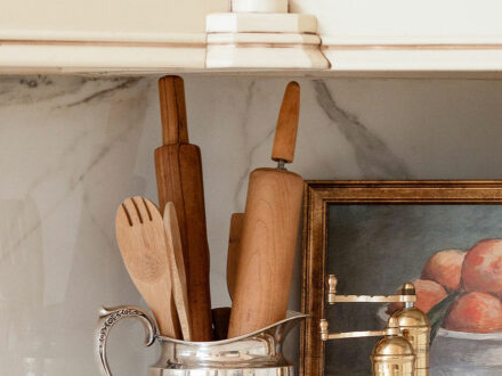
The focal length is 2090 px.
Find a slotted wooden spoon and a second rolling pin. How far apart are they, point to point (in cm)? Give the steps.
Slotted wooden spoon: at (147, 259), depth ~ 202.1 cm
Second rolling pin: at (269, 230), depth ~ 204.7 cm
Offset across the image ~ 11.9 cm
Depth offset = 204.7 - 202.1 = 2.6 cm
Total distance = sqrt(offset across the image**2 + depth offset**2) = sqrt(11.9**2 + 2.6**2) = 12.2 cm
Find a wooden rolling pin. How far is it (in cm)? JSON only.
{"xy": [187, 203], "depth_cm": 209.3}
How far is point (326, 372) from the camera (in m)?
2.173
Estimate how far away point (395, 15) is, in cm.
186.8
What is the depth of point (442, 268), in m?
2.182
